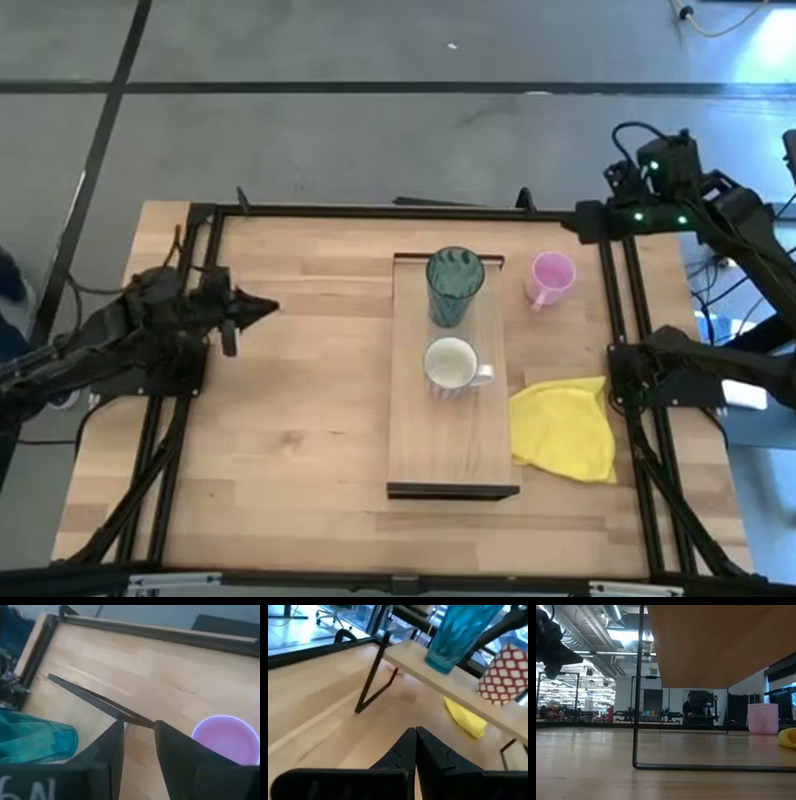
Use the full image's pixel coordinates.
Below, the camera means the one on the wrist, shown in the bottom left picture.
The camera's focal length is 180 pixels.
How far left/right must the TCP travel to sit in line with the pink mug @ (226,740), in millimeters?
My estimate is 178 millimeters right.

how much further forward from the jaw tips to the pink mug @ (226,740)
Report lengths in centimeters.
Something like 18.0 centimeters.

